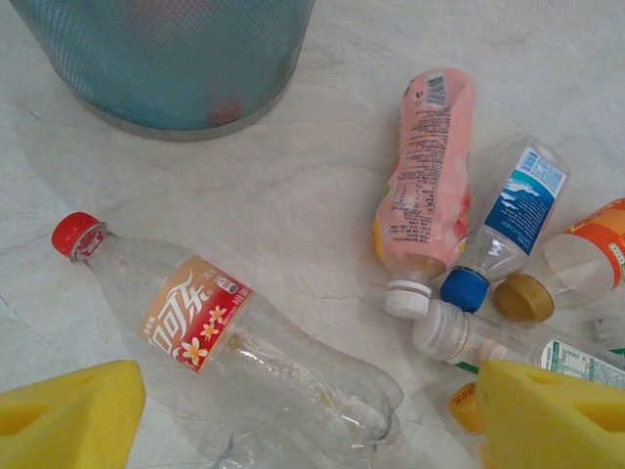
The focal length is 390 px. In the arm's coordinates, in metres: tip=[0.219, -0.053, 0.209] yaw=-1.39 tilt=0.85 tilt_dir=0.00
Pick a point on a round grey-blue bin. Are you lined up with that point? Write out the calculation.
Round grey-blue bin: pixel (175, 59)
Going straight down, the gripper lands at: (258, 384)
Offset right in the picture ≈ -0.064 m
Offset up in the picture ≈ 0.190 m
Picture right, in the arm's axes = (cos(yaw), sin(yaw)) = (cos(-1.39), sin(-1.39)) = (0.180, -0.984)
Picture up, in the arm's axes = (-sin(yaw), cos(yaw)) = (0.984, 0.180)
Move = offset right * picture right + offset up * picture up = -0.064 * (0.180, -0.984) + 0.190 * (0.984, 0.180) = (0.175, 0.097) m
New position = tip + move = (0.219, -0.053) + (0.175, 0.097) = (0.394, 0.044) m
Distance to move = sqrt(0.175^2 + 0.097^2) = 0.200 m
Lined up (within 0.02 m)? 0.200 >= 0.02, so no
